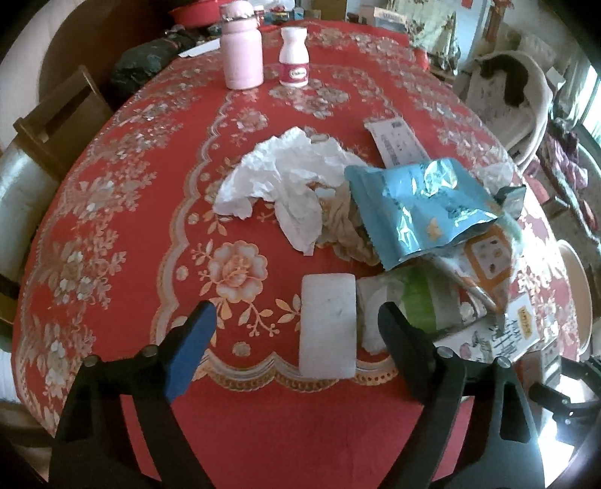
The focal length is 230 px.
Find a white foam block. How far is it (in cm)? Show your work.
Position in the image: (328, 313)
Edge pixels: (300, 325), (356, 326)
Apparent size = sqrt((356 - 300)**2 + (326 - 325)**2) = 56 px
Actual size ~ 2.9 cm
Depth = focal length * actual size / apparent size = 230 * 2.9 / 56 = 11.9 cm
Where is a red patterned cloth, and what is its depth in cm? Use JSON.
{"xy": [130, 245], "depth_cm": 17.7}
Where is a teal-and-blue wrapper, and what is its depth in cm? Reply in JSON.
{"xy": [420, 207], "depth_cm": 11.9}
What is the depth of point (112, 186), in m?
0.216
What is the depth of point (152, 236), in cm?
18.2
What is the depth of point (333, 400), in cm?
12.6
